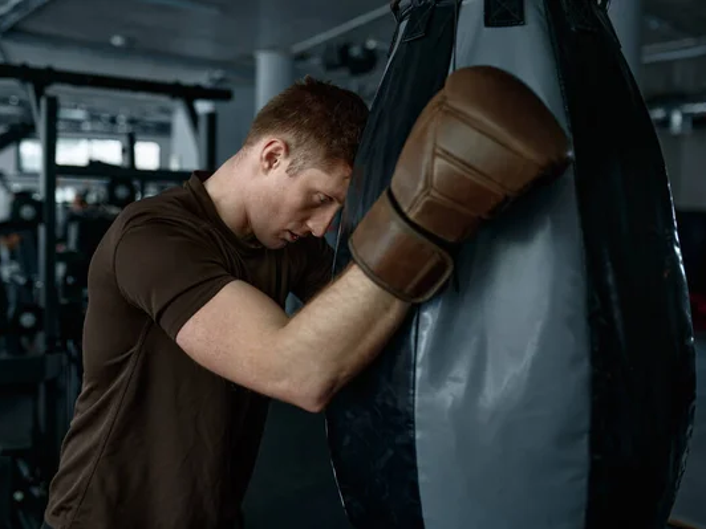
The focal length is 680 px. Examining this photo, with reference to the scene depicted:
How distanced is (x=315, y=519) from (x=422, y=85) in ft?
6.63

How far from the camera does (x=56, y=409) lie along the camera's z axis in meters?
2.68

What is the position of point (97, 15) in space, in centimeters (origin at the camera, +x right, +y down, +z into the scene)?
(-181, -177, 488)

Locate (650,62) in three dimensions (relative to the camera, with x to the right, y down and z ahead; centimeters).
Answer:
(251, -170, 567)

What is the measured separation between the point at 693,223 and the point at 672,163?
104cm

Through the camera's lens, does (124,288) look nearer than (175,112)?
Yes

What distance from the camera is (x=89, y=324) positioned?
96 centimetres

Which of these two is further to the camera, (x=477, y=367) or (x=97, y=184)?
(x=97, y=184)

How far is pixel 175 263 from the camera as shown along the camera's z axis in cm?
78

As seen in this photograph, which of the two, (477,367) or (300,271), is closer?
(477,367)

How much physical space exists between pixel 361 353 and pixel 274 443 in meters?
2.67

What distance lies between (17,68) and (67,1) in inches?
92.7

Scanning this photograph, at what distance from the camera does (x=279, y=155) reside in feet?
3.07

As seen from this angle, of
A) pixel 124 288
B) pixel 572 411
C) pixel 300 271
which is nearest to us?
pixel 572 411

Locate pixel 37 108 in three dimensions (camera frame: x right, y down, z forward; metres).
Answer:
(-1.20, -0.60, 2.63)

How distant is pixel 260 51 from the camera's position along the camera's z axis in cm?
581

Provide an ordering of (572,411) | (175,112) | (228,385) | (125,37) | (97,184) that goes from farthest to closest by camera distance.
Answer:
(97,184) → (175,112) → (125,37) → (228,385) → (572,411)

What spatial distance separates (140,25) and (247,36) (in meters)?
0.81

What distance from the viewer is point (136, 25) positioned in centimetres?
515

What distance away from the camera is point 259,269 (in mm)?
1079

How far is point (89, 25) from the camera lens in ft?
17.0

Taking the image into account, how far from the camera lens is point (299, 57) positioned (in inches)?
235

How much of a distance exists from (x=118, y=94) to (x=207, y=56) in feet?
7.14
